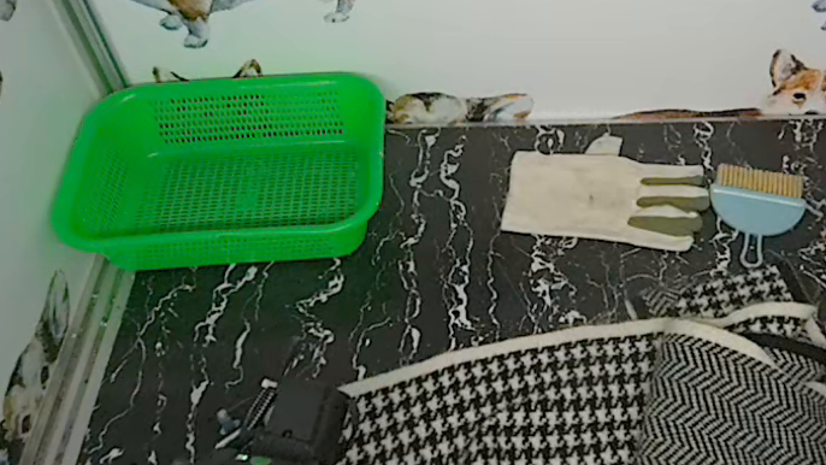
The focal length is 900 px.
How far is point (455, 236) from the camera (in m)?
1.12
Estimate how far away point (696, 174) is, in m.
1.18
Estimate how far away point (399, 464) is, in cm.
92.7
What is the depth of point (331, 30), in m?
1.15
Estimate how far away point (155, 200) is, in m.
1.16
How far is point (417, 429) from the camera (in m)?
0.95
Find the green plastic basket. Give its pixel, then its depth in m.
(153, 172), 1.185 m
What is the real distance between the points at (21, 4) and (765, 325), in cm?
89.4
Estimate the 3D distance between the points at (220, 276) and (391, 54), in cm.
36.5
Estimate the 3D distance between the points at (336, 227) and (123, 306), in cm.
28.4
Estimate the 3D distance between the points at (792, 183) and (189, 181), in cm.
79.0
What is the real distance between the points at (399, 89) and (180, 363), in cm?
45.8
